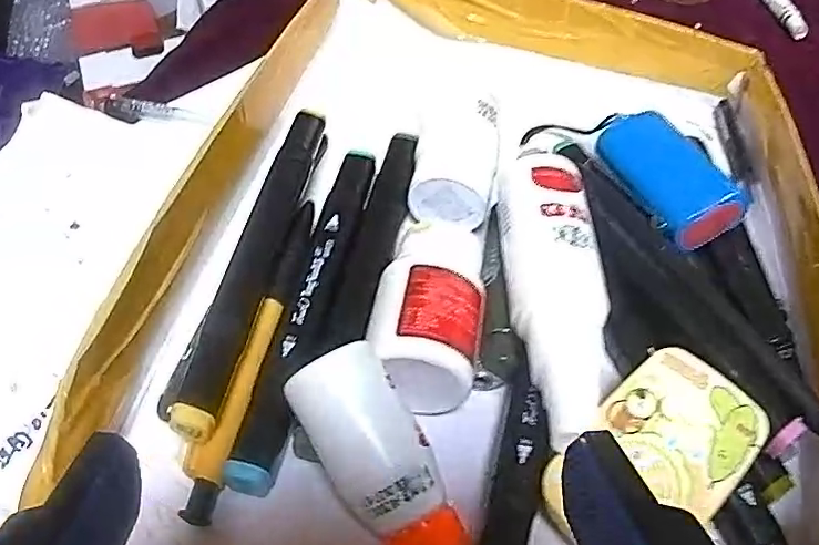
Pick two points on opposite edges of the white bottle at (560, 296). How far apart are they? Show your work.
Physical span ≈ 2.8 cm
Endpoints: (511, 307), (604, 288)
Apparent span = √((604 − 511)² + (307 − 288)²) = 95 px
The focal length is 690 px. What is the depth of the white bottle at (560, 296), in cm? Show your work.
Depth = focal length × physical span ÷ apparent span = 690 × 2.8 ÷ 95 = 20.3 cm
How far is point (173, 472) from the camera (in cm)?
18.8
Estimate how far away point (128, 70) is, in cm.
73.1
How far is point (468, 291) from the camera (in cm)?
19.8
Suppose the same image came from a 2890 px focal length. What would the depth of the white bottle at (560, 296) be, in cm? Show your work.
Depth = focal length × physical span ÷ apparent span = 2890 × 2.8 ÷ 95 = 85.2 cm
